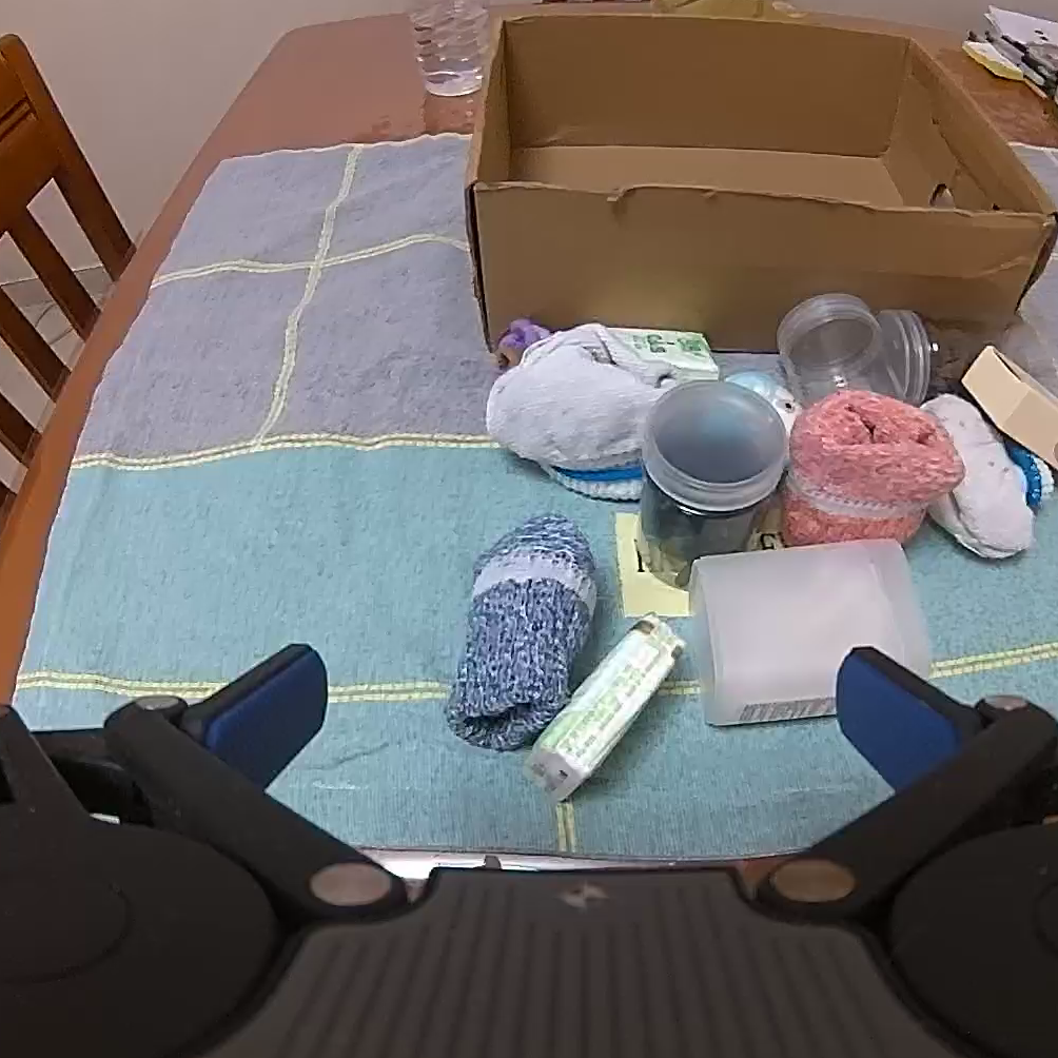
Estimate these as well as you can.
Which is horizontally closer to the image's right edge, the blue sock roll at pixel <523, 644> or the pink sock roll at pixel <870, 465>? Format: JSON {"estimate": "the pink sock roll"}
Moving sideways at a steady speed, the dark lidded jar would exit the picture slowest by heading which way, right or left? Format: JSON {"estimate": "left"}
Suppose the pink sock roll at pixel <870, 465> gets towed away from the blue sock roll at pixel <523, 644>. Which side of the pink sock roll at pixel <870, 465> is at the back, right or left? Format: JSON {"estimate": "left"}
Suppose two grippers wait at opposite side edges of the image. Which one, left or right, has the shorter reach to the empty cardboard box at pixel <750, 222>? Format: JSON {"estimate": "right"}
